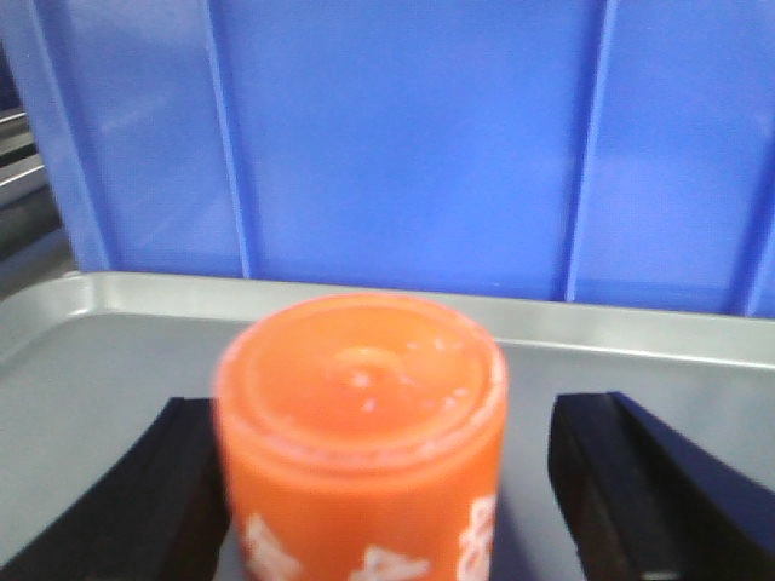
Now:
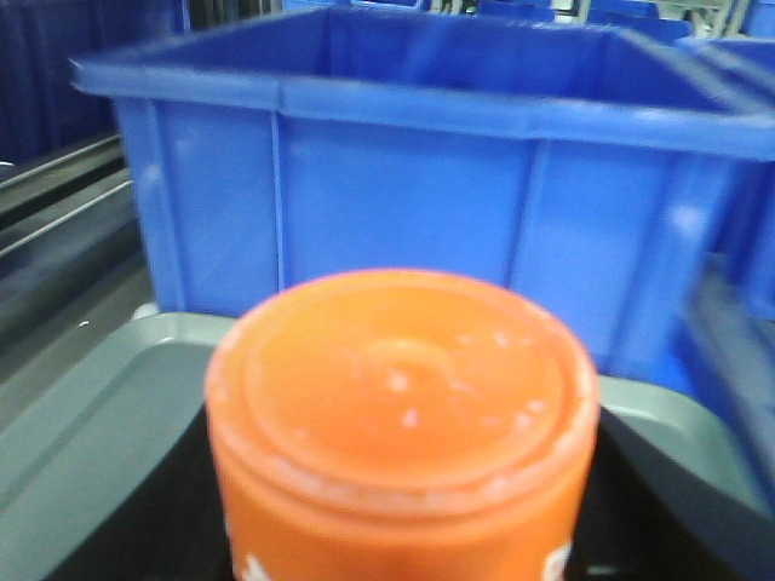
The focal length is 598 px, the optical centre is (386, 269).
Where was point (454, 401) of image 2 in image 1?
moved
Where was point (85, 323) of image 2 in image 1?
out of view
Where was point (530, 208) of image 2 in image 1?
[610, 45]
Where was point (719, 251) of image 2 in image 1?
out of view
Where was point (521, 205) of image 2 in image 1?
[594, 42]
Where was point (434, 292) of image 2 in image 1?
moved
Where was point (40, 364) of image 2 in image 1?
out of view
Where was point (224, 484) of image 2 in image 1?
on the gripper
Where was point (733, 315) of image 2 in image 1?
out of view
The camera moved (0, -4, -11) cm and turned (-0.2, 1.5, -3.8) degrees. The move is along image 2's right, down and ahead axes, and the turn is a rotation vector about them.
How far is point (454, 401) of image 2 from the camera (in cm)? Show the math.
Match in image 1: it moved, so can't triangulate
Estimated depth ≈ 7.6 cm
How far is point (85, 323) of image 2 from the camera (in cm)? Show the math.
Match in image 1: out of view, so can't triangulate
Estimated depth ≈ 41.8 cm
